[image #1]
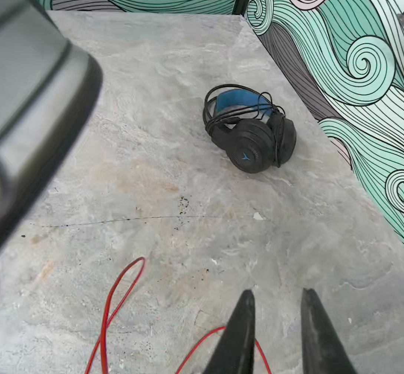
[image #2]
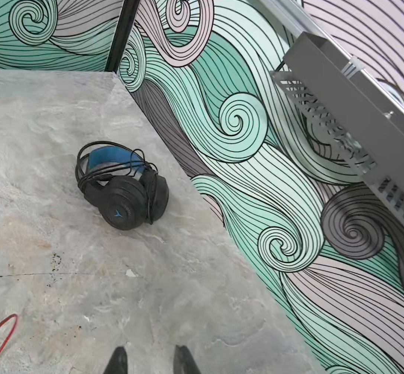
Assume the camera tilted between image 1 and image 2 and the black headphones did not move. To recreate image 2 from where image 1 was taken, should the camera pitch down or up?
up
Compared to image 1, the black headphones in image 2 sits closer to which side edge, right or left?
left
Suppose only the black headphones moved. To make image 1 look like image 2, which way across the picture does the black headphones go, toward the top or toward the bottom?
toward the bottom
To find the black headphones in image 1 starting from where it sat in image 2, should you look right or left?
right
